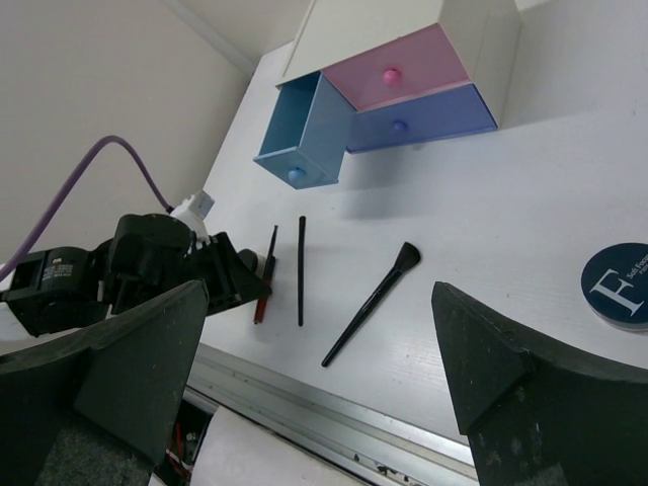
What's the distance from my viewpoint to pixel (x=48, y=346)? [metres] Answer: The z-distance from the camera to pixel (x=48, y=346) is 0.085 m.
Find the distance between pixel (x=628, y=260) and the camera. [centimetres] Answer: The depth of pixel (x=628, y=260) is 29.7 cm.
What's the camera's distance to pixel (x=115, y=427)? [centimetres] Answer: Pixel (x=115, y=427) has a depth from the camera of 8.9 cm.
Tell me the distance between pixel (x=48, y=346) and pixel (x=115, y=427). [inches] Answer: Pixel (x=48, y=346) and pixel (x=115, y=427) sit about 0.9 in from each other.
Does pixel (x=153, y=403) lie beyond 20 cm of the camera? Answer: No
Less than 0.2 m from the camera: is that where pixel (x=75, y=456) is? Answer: Yes
